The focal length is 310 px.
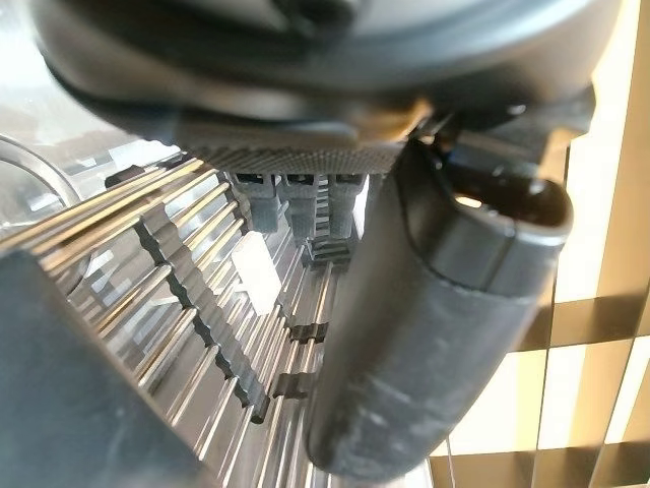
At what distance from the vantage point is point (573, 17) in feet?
0.128

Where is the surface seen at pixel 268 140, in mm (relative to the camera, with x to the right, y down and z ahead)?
(-14, -24, 62)

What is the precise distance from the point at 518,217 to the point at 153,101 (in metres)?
0.065

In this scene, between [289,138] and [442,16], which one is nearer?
[442,16]

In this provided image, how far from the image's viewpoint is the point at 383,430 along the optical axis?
6.7 cm

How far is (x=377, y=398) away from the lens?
2.49 inches

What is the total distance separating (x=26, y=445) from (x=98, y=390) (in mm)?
14

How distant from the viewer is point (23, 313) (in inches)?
2.28

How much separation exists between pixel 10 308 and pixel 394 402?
0.075 m

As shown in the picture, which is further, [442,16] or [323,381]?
[323,381]

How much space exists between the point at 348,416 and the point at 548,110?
70mm

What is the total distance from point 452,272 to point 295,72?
3.9 cm

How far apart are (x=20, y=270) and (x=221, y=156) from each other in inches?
1.85

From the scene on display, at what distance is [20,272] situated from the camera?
6.1 cm

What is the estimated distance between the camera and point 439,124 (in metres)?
0.054

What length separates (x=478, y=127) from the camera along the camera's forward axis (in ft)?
0.168

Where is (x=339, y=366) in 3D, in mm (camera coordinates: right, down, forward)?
(0, 24, 68)

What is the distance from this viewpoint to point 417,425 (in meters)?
0.064

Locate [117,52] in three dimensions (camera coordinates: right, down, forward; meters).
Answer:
(-0.033, -0.031, 0.045)

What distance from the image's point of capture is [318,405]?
0.079 metres
